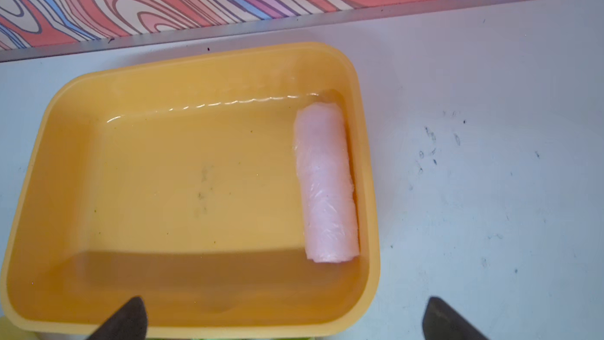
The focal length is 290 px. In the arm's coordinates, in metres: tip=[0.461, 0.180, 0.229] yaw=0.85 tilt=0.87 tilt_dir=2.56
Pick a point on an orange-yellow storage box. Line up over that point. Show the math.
Orange-yellow storage box: at (31, 204)
Spot straight below the gripper: (319, 292)
Offset right in the image ≈ -0.300 m
Offset up in the image ≈ 0.078 m
Image right, in the arm's axes = (cos(yaw), sin(yaw)) = (cos(0.85), sin(0.85)) = (0.660, 0.751)
Image up, in the arm's axes = (-sin(yaw), cos(yaw)) = (-0.751, 0.660)
Move = offset right * image right + offset up * image up = -0.300 * (0.660, 0.751) + 0.078 * (-0.751, 0.660) = (-0.257, -0.174) m
New position = tip + move = (0.461, 0.180) + (-0.257, -0.174) = (0.204, 0.006) m
Distance to move = sqrt((-0.257)^2 + (-0.174)^2) = 0.310 m
Already lined up (within 0.02 m)? 0.310 >= 0.02, so no
